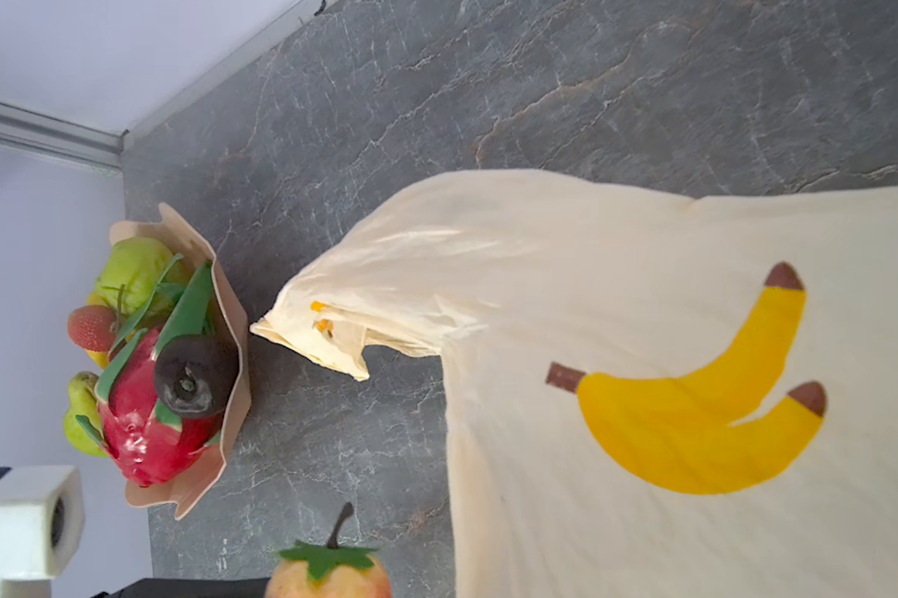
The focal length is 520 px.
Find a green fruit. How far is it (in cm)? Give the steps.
Location: (139, 259)
Endpoints: (120, 314), (162, 243)
Size in the image = sqrt((162 - 120)**2 + (314 - 243)**2) = 82 px
Physical size ~ 6.4 cm
Distance from the camera = focal length * physical size / size in the image = 520 * 6.4 / 82 = 40.6 cm
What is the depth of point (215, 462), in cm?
45.0
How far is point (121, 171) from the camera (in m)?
0.628
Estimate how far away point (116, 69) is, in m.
0.507
